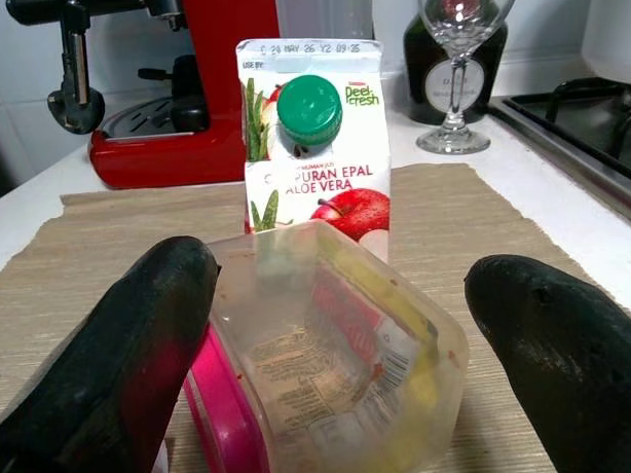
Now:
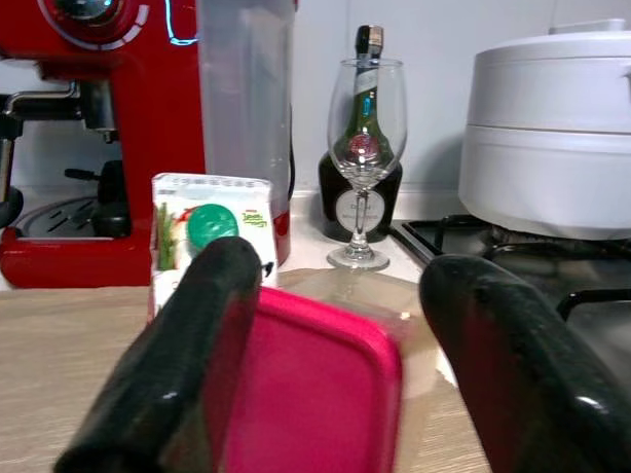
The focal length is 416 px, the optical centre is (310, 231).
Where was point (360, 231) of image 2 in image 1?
[455, 110]
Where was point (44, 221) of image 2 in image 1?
[126, 123]
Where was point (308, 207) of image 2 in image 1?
[391, 91]
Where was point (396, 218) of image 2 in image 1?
[496, 94]
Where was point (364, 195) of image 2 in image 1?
[461, 65]
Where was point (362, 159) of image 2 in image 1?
[460, 18]
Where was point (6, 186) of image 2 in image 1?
[86, 86]
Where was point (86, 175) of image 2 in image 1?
[159, 74]
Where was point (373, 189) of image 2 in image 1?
[472, 57]
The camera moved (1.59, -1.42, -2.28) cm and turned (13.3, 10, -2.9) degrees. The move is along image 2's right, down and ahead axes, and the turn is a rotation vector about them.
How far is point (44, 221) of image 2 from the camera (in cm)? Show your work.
In image 1: (126, 123)
Lens distortion: small
Corrected for the turn = (126, 123) rotated by (-13.3, -10, 2.9) degrees = (44, 205)
Disparity in y = 205 − 221 = -16 px
Pixels from centre = 205 − 231 = -26 px
Depth = (focal length × move down − pixels from centre × move ahead) ÷ disparity = (416 × (-1.42) − (-26) × (-2.28)) ÷ (-16) = (-590.72 − 59.28) ÷ (-16) = -650 ÷ (-16) = 40.6 cm
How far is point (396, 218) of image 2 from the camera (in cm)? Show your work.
In image 1: (496, 94)
Lens distortion: small
Corrected for the turn = (496, 94) rotated by (-13.3, -10, 2.9) degrees = (412, 207)
Disparity in x = 412 − 396 = 16 px
Pixels from centre = 412 − 310 = 102 px
Depth = (focal length × move right − pixels from centre × move ahead) ÷ disparity = (416 × 1.59 − 102 × (-2.28)) ÷ 16 = (661.44 − (-232.56)) ÷ 16 = 894 ÷ 16 = 55.9 cm
